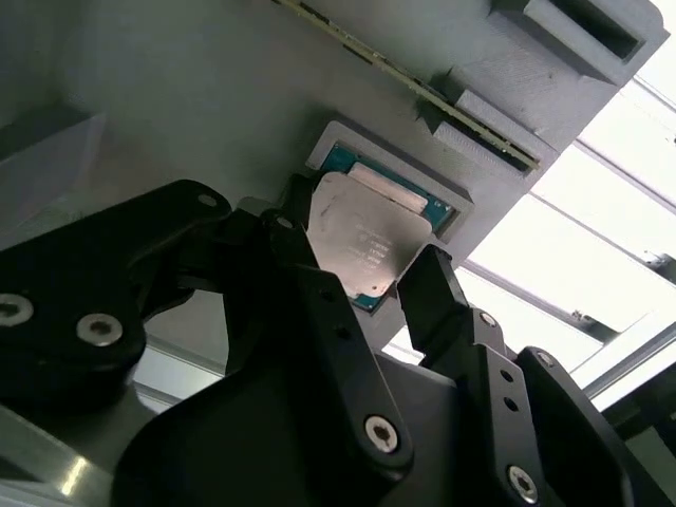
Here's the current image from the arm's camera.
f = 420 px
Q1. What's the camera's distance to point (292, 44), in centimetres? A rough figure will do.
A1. 13 centimetres or so.

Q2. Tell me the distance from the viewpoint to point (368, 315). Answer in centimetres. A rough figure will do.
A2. It's about 17 centimetres away.

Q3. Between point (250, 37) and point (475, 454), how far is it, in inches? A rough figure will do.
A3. About 5 inches, straight-line.

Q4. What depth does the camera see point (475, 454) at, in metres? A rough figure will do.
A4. It's 0.07 metres away.

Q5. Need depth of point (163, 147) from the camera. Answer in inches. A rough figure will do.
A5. Its depth is about 6 inches.

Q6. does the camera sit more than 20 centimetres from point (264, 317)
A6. nope

